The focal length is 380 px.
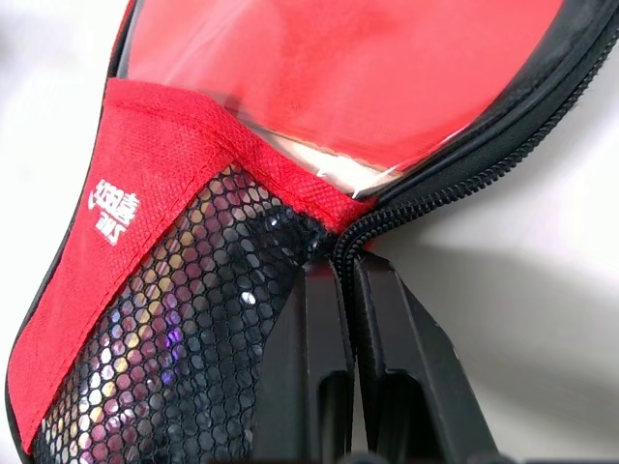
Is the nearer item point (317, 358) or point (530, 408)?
point (317, 358)

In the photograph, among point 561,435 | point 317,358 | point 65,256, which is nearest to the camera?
point 317,358

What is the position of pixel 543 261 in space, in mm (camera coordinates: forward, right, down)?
(94, 59, 7)

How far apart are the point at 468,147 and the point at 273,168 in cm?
4.8

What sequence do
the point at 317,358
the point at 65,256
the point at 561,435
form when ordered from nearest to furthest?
the point at 317,358 → the point at 561,435 → the point at 65,256

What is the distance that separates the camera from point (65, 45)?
0.658 feet

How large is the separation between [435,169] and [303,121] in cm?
4.1

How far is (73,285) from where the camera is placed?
119 mm

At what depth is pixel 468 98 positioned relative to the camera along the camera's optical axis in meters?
0.085

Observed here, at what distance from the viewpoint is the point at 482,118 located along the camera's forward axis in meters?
0.080

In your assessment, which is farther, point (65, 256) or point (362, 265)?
point (65, 256)

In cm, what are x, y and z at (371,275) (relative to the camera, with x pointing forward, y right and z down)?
(7.8, 1.4, 0.9)

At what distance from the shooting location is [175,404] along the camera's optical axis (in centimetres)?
9.4

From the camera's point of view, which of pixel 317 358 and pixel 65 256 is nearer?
pixel 317 358

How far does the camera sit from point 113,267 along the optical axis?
0.358 ft

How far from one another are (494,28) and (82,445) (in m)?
0.146

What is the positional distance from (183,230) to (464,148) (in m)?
0.071

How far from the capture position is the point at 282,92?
0.111m

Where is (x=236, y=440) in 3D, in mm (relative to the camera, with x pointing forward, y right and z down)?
(88, -16, 48)

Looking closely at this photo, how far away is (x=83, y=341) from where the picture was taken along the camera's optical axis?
0.359 ft

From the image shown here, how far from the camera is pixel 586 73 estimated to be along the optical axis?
76 mm

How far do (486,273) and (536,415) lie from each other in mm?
35

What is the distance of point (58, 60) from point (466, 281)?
0.738 ft
